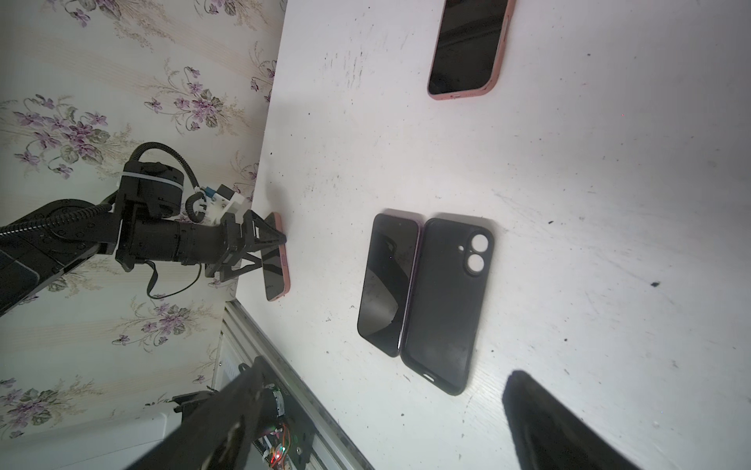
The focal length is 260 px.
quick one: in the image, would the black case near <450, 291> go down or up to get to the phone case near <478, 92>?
Up
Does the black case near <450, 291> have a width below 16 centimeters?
Yes
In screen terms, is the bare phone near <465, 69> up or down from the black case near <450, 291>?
Up
